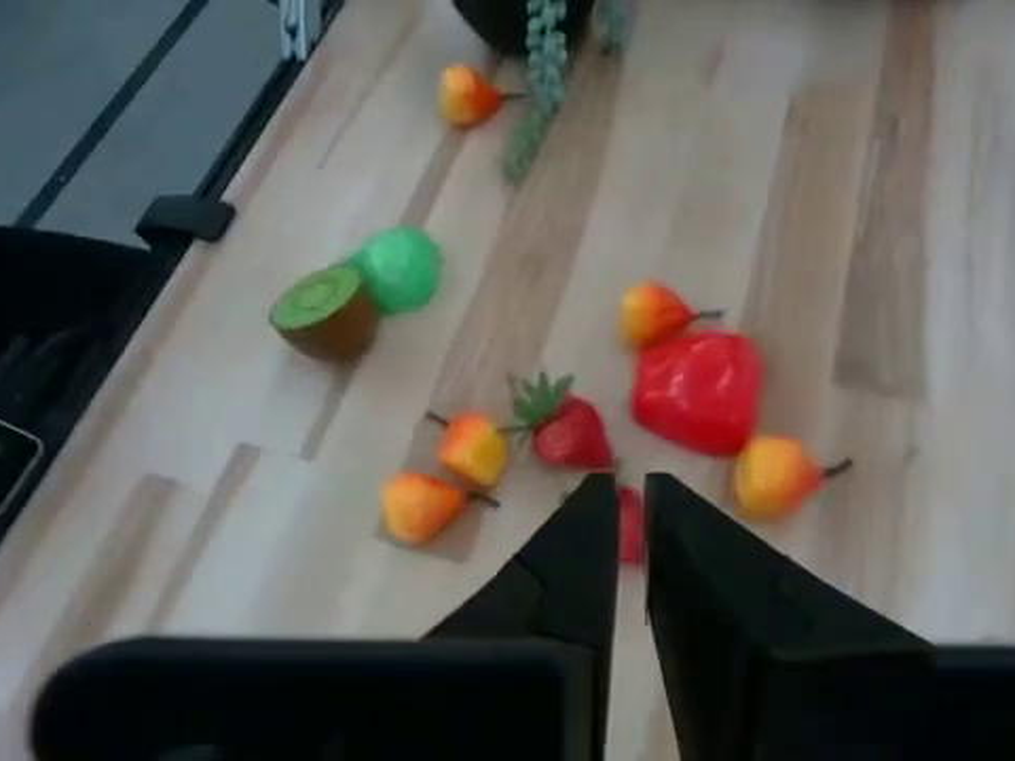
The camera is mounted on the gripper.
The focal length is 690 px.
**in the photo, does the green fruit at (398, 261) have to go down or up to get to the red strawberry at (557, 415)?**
Down

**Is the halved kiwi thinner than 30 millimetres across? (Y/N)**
N

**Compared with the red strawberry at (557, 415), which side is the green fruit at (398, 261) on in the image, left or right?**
Left

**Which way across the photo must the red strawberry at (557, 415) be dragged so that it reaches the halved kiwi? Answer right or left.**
Left

